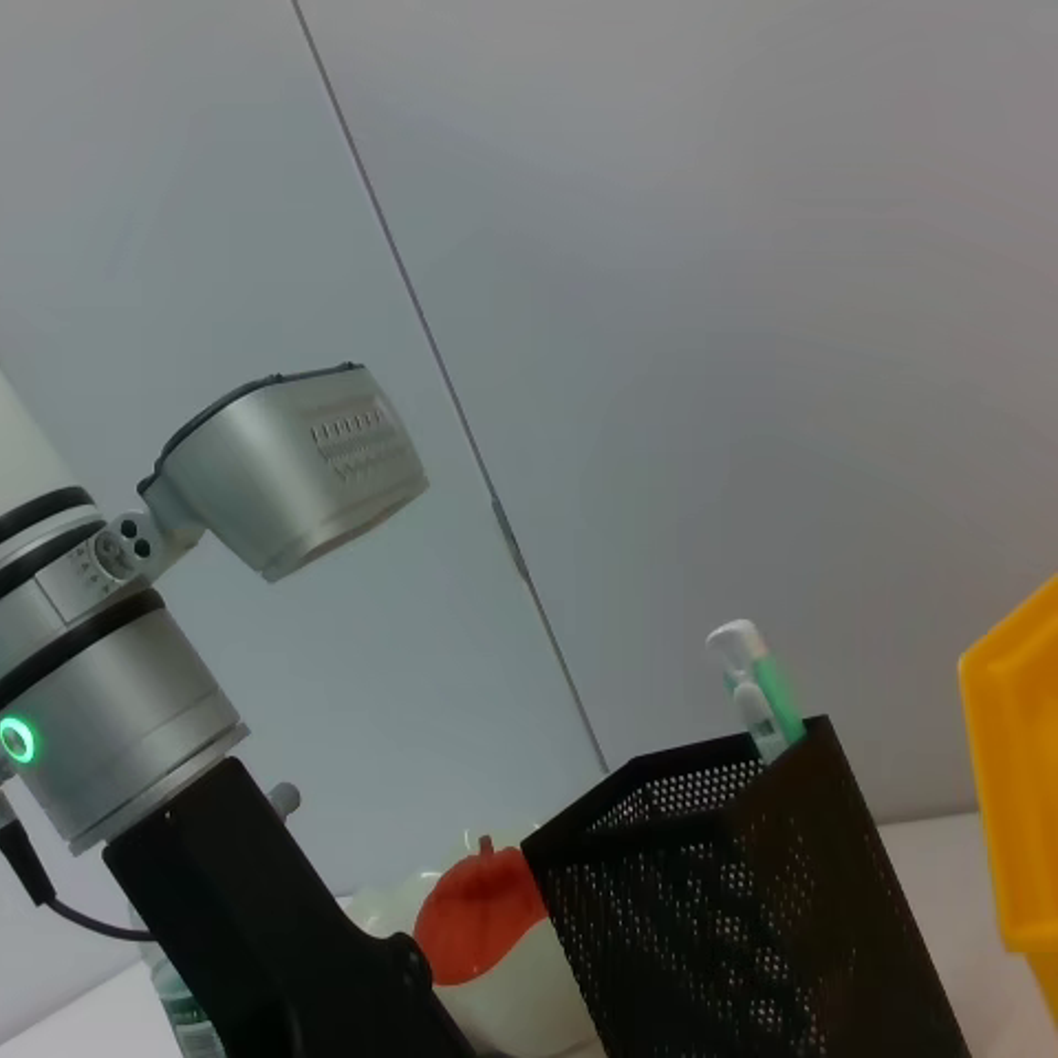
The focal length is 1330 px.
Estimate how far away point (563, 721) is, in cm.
75.2
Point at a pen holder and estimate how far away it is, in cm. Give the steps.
Position in the image: (732, 915)
Edges: (585, 995), (891, 870)
Span in pixels = √((891 - 585)² + (995 - 870)²) = 331 px
Real span ≈ 9.4 cm
Depth = focal length × real span / span in pixels = 1330 × 9.4 / 331 = 37.8 cm
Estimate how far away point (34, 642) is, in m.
0.359
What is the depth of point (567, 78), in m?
0.653
